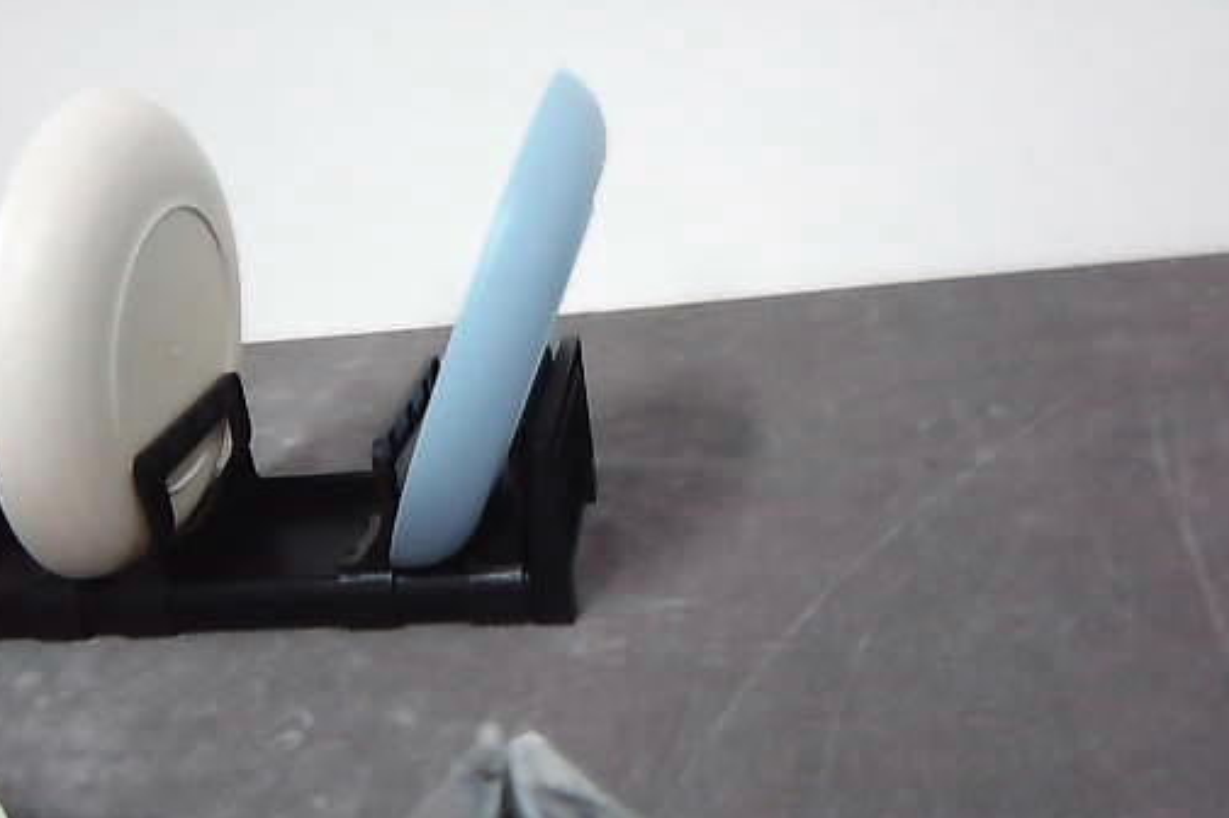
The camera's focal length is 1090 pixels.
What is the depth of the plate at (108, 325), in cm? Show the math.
Actual size ≈ 17.9 cm
Opposite edges: (108, 91), (108, 573)
Size in pixels = 573 − 91 = 482 px
Depth = focal length × actual size ÷ size in pixels = 1090 × 17.9 ÷ 482 = 40.5 cm
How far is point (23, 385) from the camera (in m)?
0.360
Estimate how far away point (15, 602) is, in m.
0.462
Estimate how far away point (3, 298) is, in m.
0.348
